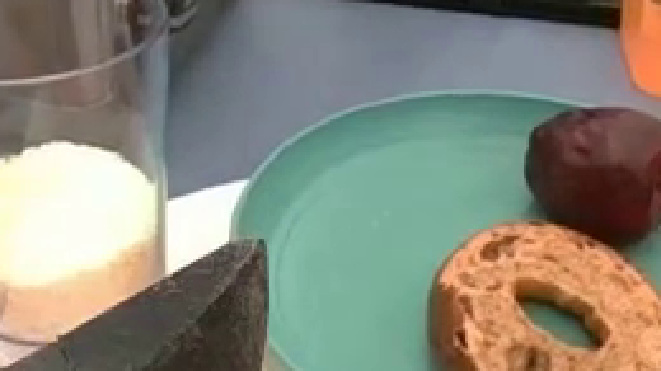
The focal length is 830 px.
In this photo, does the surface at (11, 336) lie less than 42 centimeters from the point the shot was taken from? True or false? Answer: True.
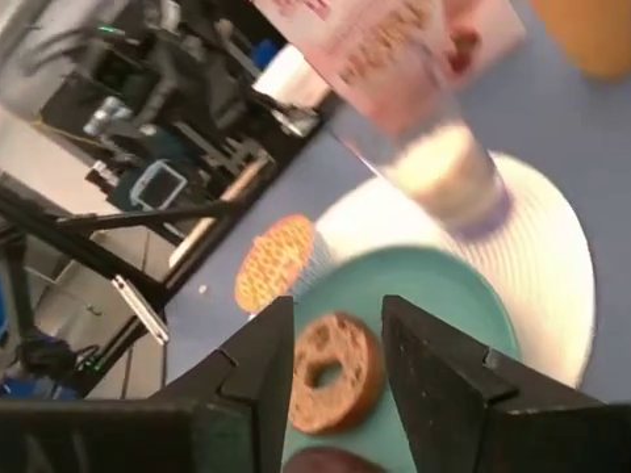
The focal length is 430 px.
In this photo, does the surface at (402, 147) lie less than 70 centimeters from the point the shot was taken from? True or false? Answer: True.
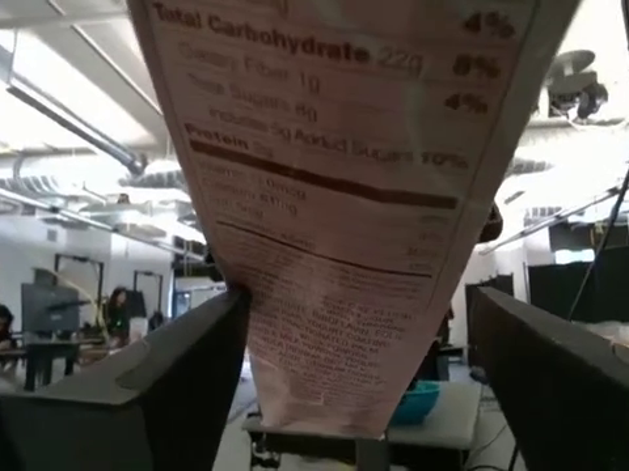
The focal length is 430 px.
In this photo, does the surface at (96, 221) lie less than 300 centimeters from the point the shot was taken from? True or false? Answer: False.
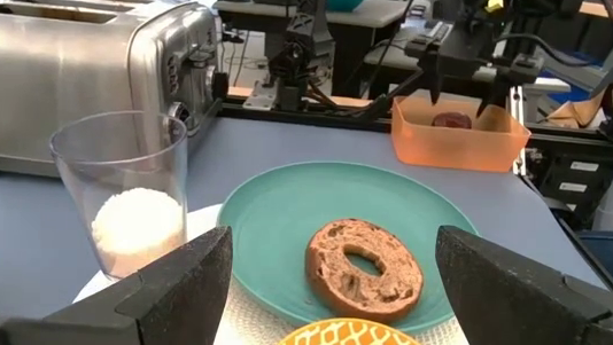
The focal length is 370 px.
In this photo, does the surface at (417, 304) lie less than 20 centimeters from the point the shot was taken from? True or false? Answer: False.
